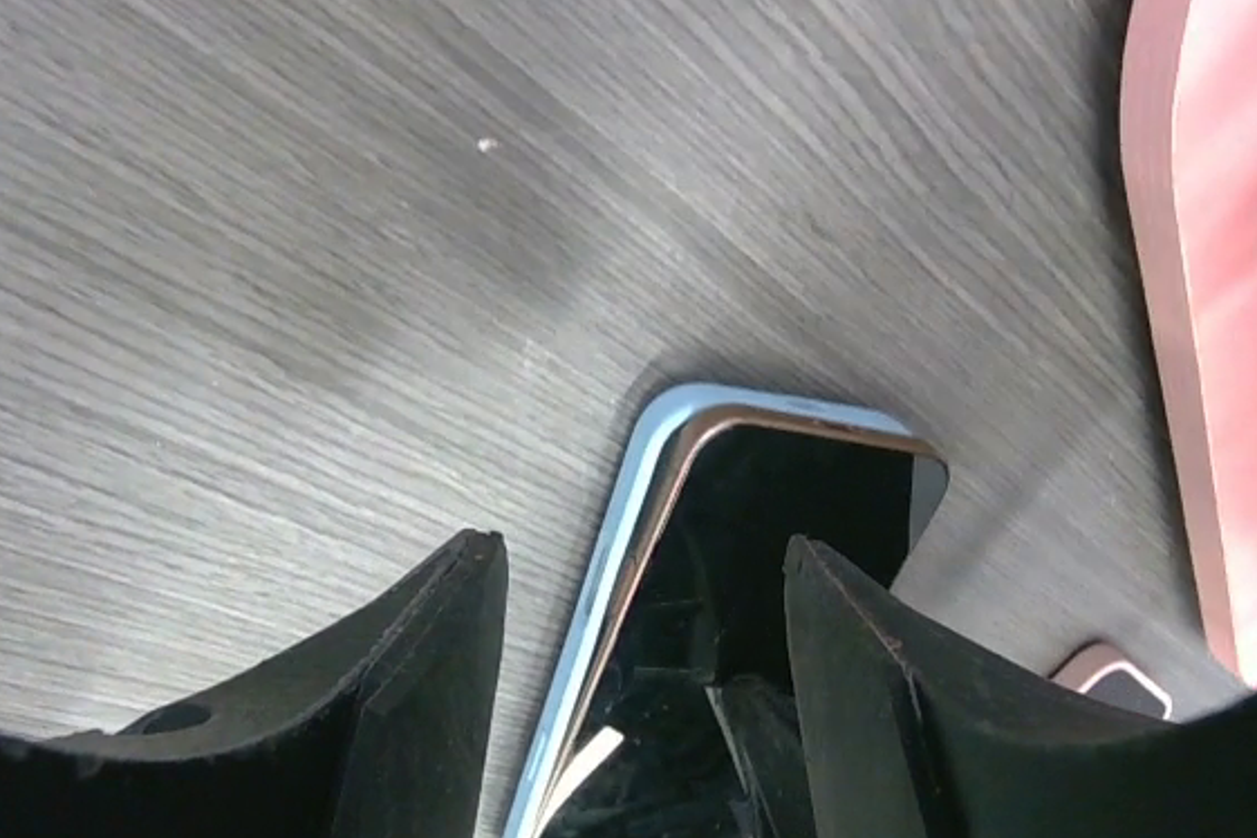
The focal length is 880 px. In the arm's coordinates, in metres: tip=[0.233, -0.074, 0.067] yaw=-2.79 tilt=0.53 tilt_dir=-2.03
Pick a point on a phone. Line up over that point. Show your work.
Phone: pixel (733, 471)
Spot straight below the gripper: (546, 410)
Error right in the image ≈ 0.038 m
Error up in the image ≈ -0.014 m
Image right, in the arm's axes = (cos(yaw), sin(yaw)) = (cos(-2.79), sin(-2.79)) = (-0.939, -0.344)
Image up, in the arm's axes = (-sin(yaw), cos(yaw)) = (0.344, -0.939)
Move = error right · image right + error up · image up = 0.038 · (-0.939, -0.344) + (-0.014) · (0.344, -0.939) = (-0.040, 0.000) m
Target = tip + move = (0.233, -0.074) + (-0.040, 0.000) = (0.193, -0.074) m
Distance to move = √((-0.040)² + 0.000²) = 0.040 m
Lined up to begin with (within 0.02 m)? 0.040 ≥ 0.02, so no
